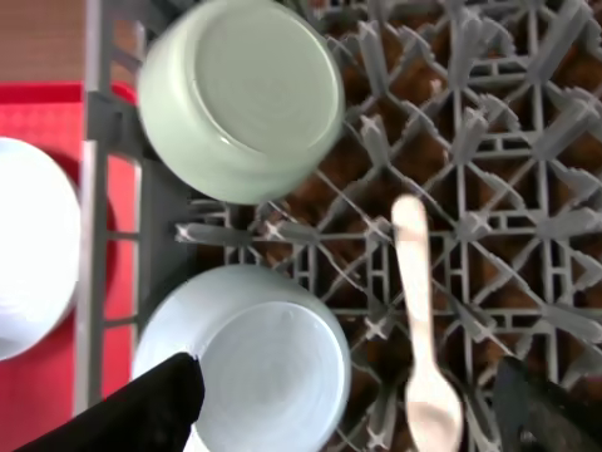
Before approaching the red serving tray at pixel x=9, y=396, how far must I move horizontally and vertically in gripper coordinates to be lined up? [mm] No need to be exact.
left: 282 / down: 200
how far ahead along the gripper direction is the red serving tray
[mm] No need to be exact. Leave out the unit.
174
